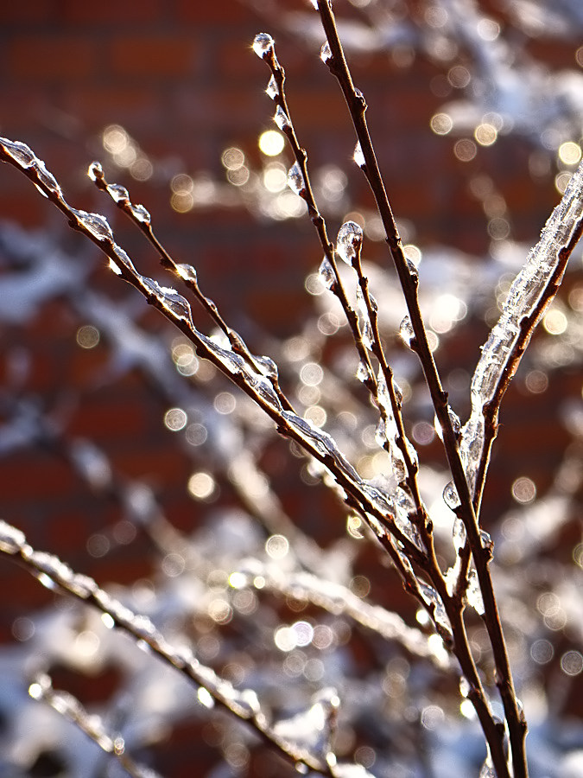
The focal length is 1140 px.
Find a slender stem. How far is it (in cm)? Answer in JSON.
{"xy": [433, 385], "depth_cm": 25.3}
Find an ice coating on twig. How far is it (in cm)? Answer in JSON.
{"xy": [343, 604], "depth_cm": 32.7}
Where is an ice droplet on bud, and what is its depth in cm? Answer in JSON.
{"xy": [474, 593], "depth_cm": 28.1}
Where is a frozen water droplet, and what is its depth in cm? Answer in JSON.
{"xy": [169, 299], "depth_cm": 26.3}
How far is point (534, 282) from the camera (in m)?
0.254
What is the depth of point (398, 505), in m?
0.268
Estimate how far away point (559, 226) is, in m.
0.252
